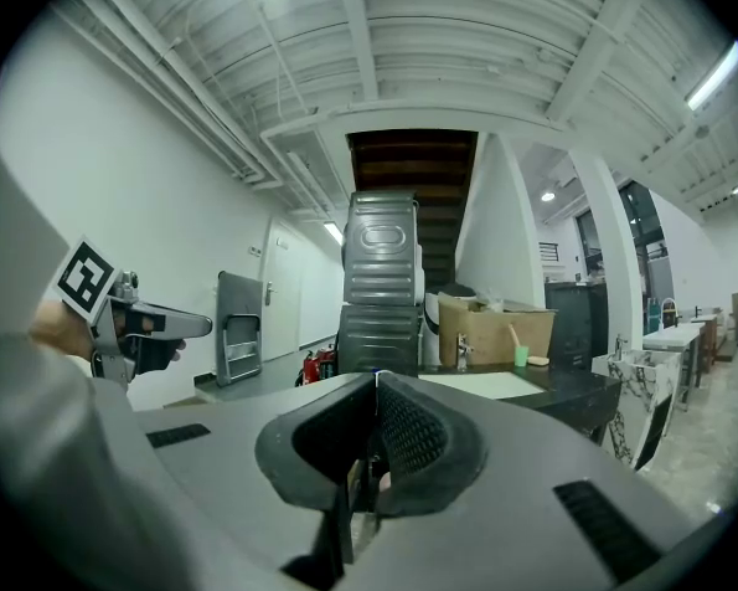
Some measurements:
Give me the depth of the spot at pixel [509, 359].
802 mm
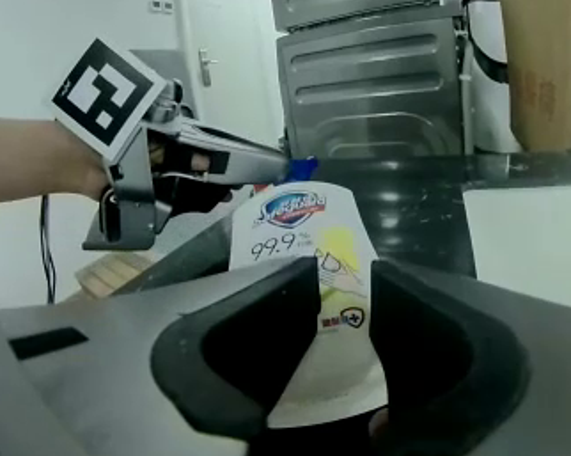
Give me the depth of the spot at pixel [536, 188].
238 mm
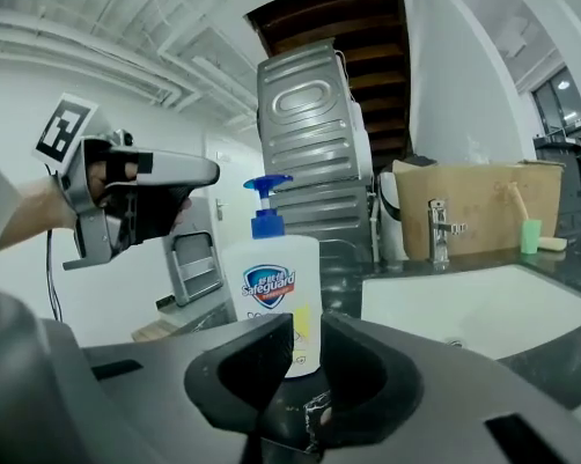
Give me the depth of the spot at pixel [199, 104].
2014 mm
